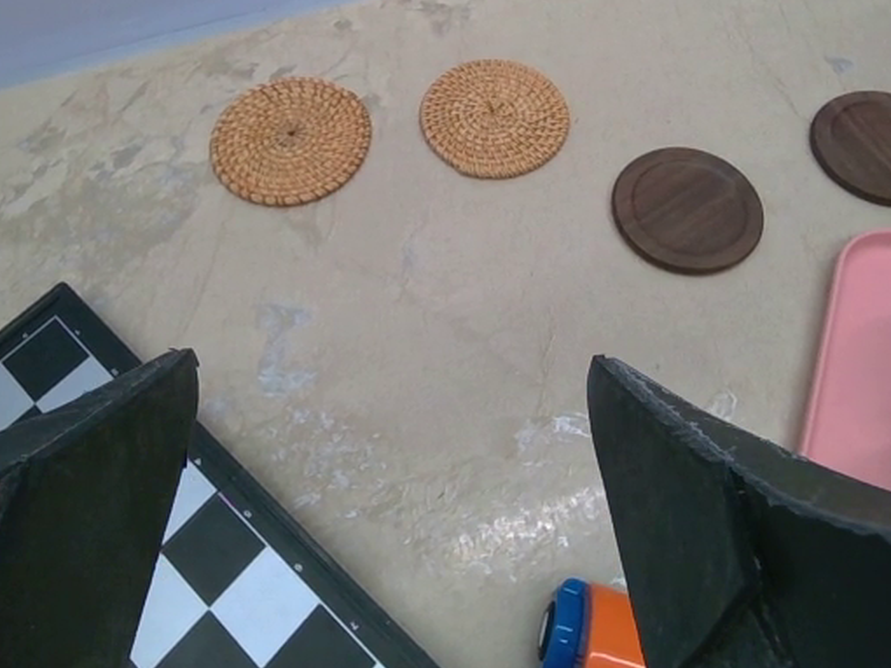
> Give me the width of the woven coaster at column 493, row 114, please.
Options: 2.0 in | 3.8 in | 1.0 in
3.8 in
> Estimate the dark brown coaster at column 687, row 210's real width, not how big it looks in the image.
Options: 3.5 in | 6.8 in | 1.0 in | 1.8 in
3.5 in
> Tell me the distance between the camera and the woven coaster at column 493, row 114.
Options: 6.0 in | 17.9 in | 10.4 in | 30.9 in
17.9 in
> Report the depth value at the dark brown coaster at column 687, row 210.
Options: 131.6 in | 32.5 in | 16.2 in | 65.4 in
16.2 in
